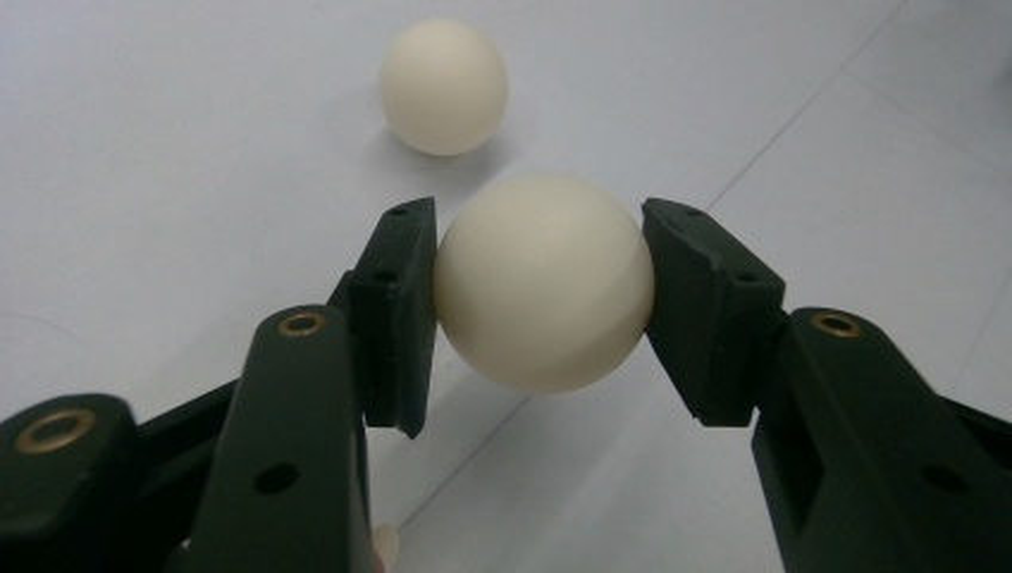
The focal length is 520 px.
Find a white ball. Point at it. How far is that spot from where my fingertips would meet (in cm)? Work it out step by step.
Where the fingertips would meet: pixel (528, 263), depth ≈ 10.8 cm
White ball: pixel (542, 280), depth ≈ 8.7 cm
Ahead = object depth - fingertip depth = 8.7 - 10.8 = -2.1 cm
Right of the fingertips ≈ 0.2 cm
Down from the fingertips ≈ 0.4 cm
Straight-line distance = √(ahead² + right² + down²) = √((-2.1)² + 0.2² + 0.4²) = 2.1 cm
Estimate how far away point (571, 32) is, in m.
0.210
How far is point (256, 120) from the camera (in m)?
0.172
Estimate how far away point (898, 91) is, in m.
0.222
